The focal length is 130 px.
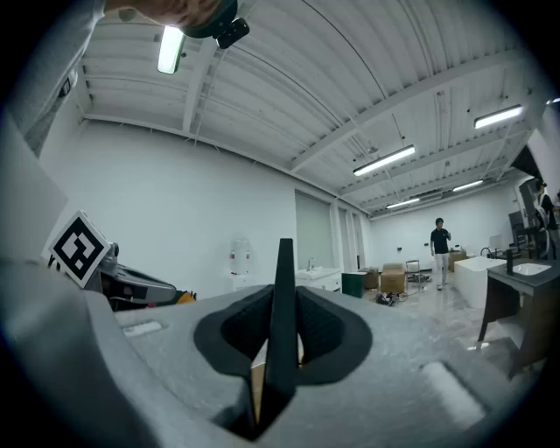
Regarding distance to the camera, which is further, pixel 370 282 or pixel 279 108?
pixel 370 282

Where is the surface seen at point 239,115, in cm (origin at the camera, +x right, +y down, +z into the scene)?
(-61.5, -147.0, 152.7)

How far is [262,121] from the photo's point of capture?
1650mm

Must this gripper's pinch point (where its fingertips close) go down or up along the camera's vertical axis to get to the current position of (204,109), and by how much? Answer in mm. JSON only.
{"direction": "up", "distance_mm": 1531}

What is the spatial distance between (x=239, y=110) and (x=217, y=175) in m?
0.973

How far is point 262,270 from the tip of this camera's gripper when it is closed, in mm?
1999

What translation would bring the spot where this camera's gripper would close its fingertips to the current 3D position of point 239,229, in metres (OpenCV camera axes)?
(-0.629, 0.079, 1.758)

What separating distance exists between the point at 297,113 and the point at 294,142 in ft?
1.810

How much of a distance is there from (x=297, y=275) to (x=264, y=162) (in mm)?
2029

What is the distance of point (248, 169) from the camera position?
85.75 inches

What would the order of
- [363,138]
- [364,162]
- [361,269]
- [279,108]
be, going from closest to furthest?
[279,108] → [363,138] → [364,162] → [361,269]

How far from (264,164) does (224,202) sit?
112.8 centimetres

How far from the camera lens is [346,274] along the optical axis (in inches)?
100.06

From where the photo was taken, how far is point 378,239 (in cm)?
490.2

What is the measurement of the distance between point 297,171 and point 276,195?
2.511 ft

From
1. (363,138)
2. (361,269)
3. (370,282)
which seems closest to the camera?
(363,138)

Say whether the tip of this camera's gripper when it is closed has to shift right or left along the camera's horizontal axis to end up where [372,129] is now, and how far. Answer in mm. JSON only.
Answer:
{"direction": "right", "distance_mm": 1451}

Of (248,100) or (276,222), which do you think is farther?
(276,222)

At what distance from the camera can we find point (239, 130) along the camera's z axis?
1.784m

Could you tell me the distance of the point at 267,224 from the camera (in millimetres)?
2187

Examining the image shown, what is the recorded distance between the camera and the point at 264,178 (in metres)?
2.355

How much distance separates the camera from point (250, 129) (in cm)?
178.9

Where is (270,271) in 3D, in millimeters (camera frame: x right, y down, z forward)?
(-198, 820, 2039)

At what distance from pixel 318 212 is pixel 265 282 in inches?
89.74

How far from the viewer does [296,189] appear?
2.988 metres

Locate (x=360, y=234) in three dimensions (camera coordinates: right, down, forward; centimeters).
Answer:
(297.2, 55.0, 463.4)
